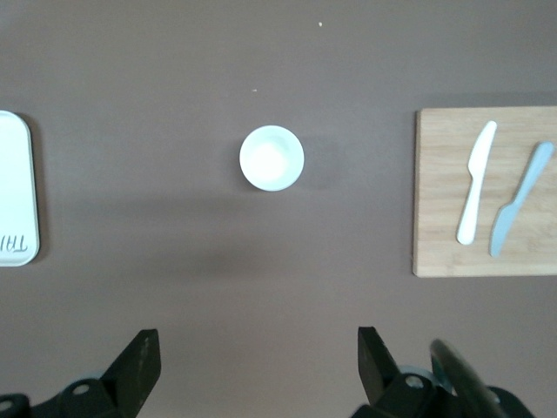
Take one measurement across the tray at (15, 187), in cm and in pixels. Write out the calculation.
True size ≈ 21.4 cm
Edge pixels: (20, 117), (20, 266)
Size in the image = 266 - 117 = 149 px
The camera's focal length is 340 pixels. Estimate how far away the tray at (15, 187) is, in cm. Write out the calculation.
Depth = focal length × true size / size in the image = 340 × 21.4 / 149 = 48.8 cm
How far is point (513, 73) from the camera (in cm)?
46.4
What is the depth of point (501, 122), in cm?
46.0
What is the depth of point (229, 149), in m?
0.478
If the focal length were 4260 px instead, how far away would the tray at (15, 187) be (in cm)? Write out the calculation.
Depth = focal length × true size / size in the image = 4260 × 21.4 / 149 = 611.8 cm
